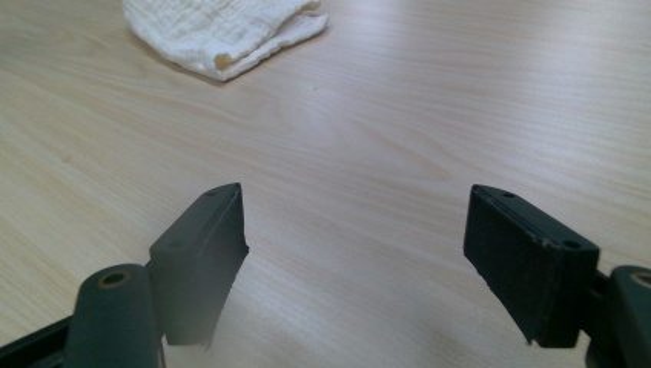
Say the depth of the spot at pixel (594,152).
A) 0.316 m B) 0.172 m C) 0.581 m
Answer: B) 0.172 m
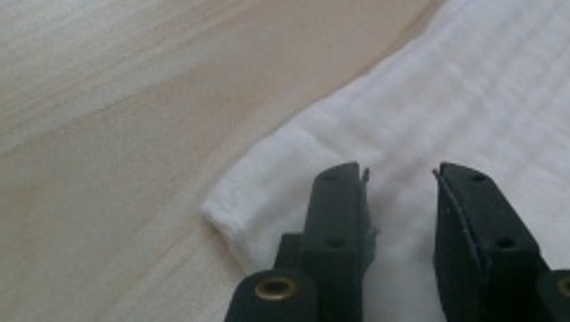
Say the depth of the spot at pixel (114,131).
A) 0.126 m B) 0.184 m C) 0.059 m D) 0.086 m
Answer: A) 0.126 m
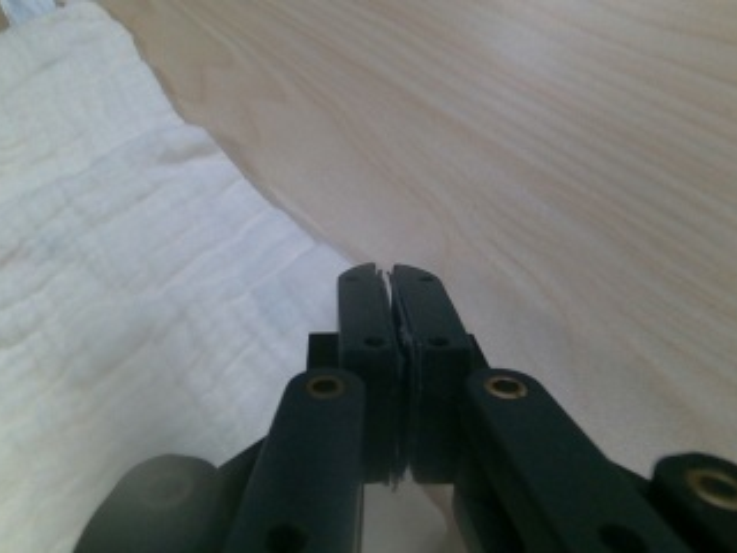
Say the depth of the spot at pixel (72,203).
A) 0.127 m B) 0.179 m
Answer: B) 0.179 m
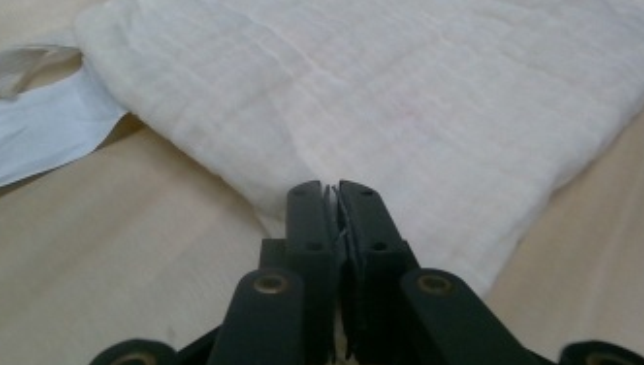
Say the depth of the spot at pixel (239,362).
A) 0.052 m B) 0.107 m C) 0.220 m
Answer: A) 0.052 m
